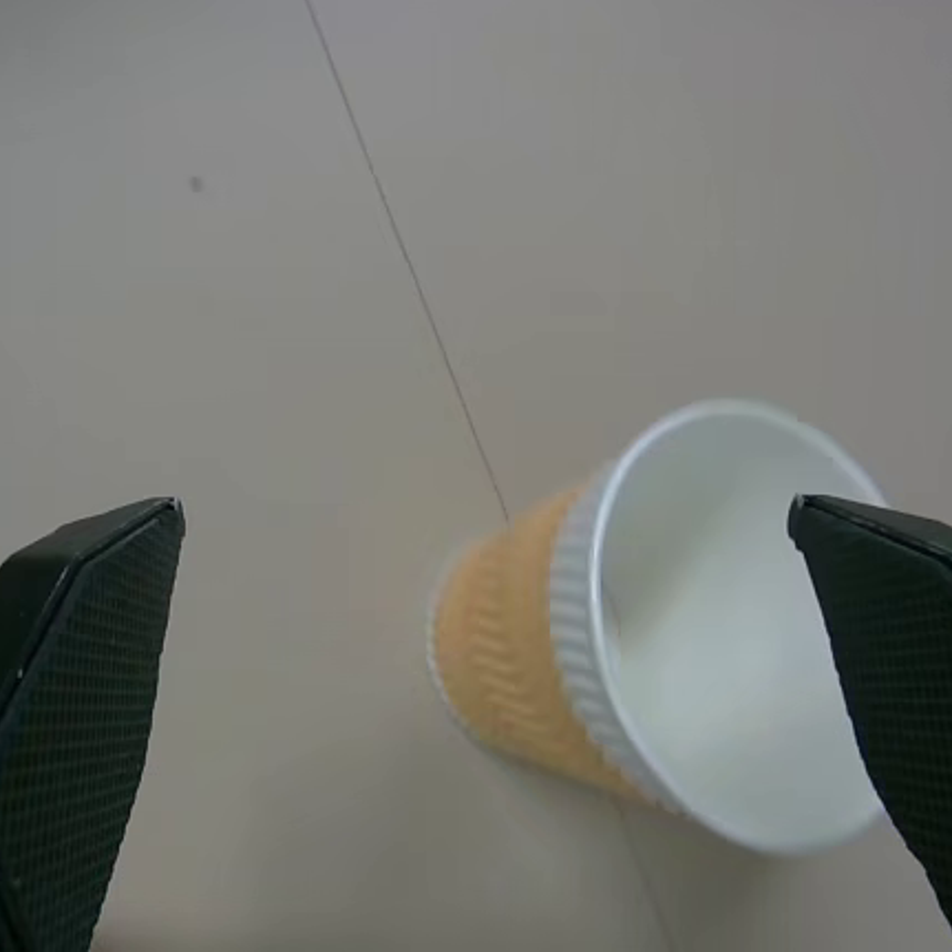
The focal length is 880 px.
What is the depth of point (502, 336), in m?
0.25
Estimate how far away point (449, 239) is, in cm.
25.4
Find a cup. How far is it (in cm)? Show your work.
Position in the image: (601, 643)
Edges: (654, 801), (657, 422)
Span in pixels = sqrt((657 - 654)**2 + (801 - 422)**2) = 379 px
True span ~ 6.5 cm
Depth = focal length * true span / span in pixels = 880 * 6.5 / 379 = 15.1 cm
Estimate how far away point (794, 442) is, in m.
0.17
